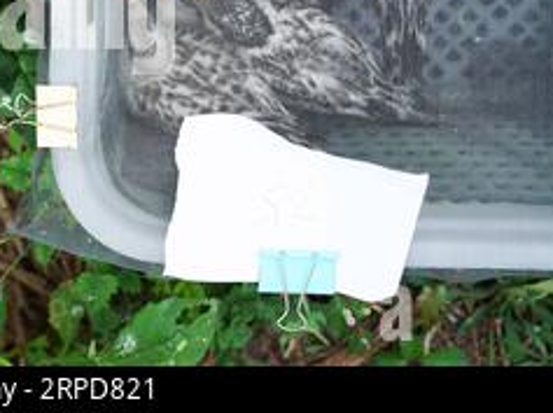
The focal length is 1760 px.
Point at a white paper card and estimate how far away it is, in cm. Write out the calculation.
Position in the image: (285, 208)
Edges: (178, 187), (411, 232)
Size in the image = sqrt((411 - 178)**2 + (232 - 187)**2) = 237 px
Real size ~ 12.1 cm
Depth = focal length * real size / size in the image = 1760 * 12.1 / 237 = 89.9 cm
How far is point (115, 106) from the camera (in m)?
0.931
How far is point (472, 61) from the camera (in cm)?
99.3
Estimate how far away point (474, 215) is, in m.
0.881
